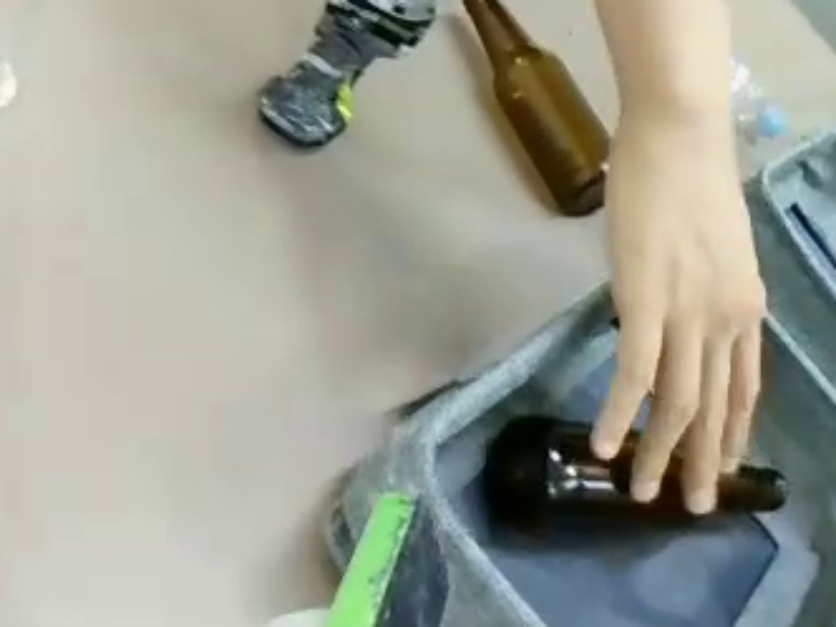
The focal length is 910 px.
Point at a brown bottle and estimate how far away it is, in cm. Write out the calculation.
Location: (555, 122)
Edge pixels: (507, 114), (570, 77)
Size in the image = √((570 − 507)² + (114 − 77)²) = 73 px
Actual size ≈ 5.1 cm
Distance from the camera = focal length × actual size / size in the image = 910 × 5.1 / 73 = 63.6 cm
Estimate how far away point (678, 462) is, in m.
0.435
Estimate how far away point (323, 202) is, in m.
0.499
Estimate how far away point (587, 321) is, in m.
0.471
